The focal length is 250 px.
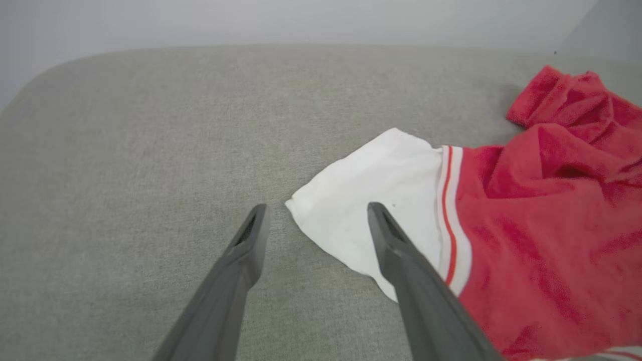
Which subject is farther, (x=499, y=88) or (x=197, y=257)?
(x=499, y=88)

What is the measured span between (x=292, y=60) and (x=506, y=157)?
25.3 centimetres

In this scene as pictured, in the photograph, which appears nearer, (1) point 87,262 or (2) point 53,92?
(1) point 87,262

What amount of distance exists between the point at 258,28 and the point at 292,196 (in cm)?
37.2

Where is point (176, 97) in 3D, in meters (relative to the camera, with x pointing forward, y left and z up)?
(0.261, 0.153, 0.082)

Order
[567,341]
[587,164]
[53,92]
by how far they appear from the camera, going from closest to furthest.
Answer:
1. [567,341]
2. [587,164]
3. [53,92]

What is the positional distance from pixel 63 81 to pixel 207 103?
187mm

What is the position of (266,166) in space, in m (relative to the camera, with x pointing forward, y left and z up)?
(0.216, 0.046, 0.007)

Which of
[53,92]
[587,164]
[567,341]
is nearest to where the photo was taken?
[567,341]

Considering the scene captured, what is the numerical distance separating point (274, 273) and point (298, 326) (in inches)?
1.46

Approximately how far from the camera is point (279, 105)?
0.26 meters

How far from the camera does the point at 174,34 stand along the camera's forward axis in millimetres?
414

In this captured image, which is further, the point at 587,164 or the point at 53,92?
the point at 53,92

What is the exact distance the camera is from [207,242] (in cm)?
18.0

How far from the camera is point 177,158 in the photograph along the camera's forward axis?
0.711 ft

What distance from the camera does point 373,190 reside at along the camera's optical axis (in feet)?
0.66

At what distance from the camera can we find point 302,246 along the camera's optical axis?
182 millimetres

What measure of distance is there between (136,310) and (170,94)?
0.684ft

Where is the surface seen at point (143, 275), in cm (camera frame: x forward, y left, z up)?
(16.7, 12.1, -7.0)

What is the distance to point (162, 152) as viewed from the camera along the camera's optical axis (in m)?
0.22

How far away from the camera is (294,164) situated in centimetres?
21.8

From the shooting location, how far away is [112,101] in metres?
0.26

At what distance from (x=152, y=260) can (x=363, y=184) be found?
0.17 meters
